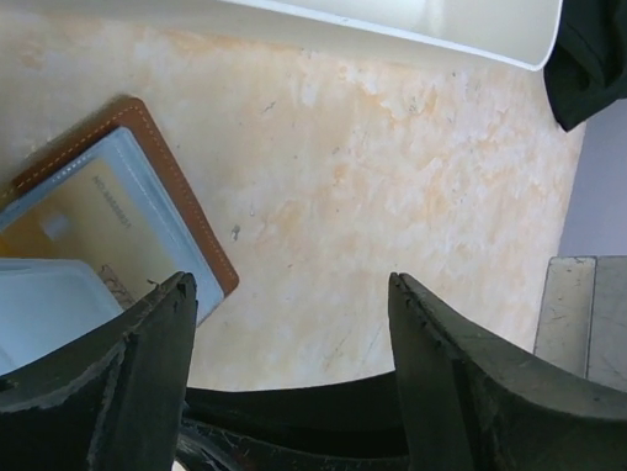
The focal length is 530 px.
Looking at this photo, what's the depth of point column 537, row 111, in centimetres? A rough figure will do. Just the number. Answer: 56
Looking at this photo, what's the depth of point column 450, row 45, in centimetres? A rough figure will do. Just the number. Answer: 22
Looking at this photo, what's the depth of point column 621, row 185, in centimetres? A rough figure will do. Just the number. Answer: 74
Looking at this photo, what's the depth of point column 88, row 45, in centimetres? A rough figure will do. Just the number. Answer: 19
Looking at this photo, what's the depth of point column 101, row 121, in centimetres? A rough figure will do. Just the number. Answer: 19
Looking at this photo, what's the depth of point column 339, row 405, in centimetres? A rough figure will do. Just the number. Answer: 16
